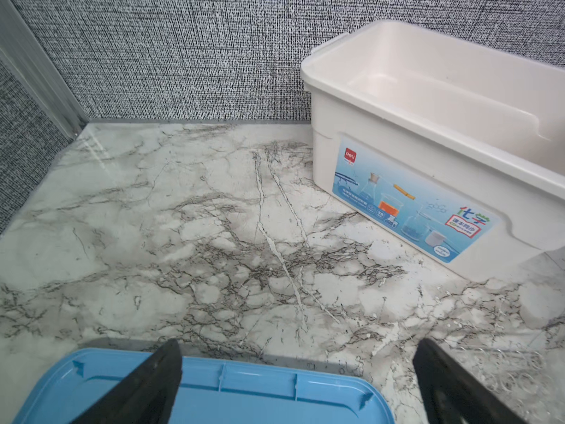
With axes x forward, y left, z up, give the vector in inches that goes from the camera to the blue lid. 9.1, 1.8, -6.3
